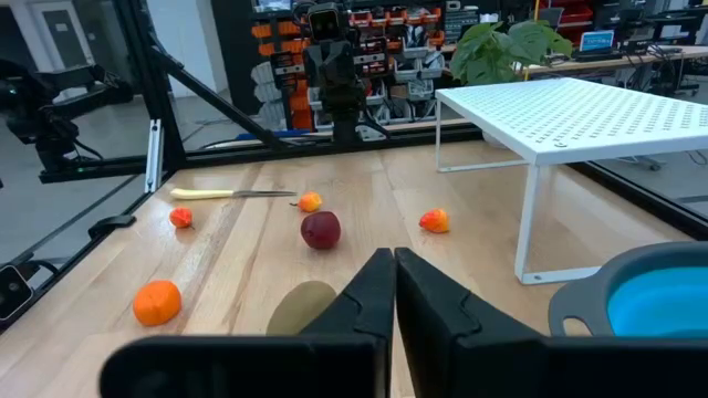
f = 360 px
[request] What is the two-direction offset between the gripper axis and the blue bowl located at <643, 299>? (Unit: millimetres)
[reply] Right: 185 millimetres, down: 91 millimetres.
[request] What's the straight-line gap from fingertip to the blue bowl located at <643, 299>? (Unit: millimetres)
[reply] 231 millimetres.
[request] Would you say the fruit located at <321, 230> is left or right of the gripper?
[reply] Left.
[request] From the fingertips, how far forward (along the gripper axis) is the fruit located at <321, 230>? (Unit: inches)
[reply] 11.0 inches.
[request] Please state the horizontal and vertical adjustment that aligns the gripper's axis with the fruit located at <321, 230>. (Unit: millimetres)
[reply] Left: 51 millimetres, down: 121 millimetres.
